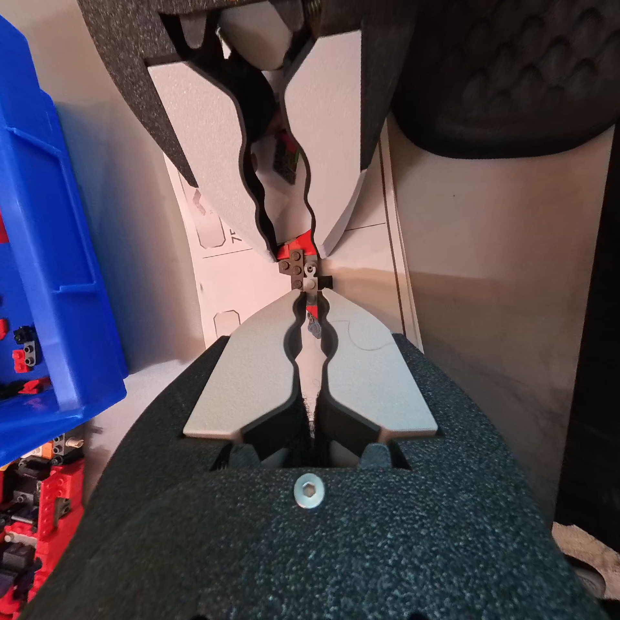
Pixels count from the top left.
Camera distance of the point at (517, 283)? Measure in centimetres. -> 14.8 centimetres or so.
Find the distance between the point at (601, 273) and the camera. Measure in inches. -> Looks like 5.6 inches.
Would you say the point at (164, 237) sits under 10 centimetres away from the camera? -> No.
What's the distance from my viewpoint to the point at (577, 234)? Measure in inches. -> Approximately 5.6 inches.
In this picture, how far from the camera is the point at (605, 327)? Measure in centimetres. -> 14.1 centimetres or so.
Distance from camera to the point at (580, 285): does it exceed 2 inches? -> Yes.
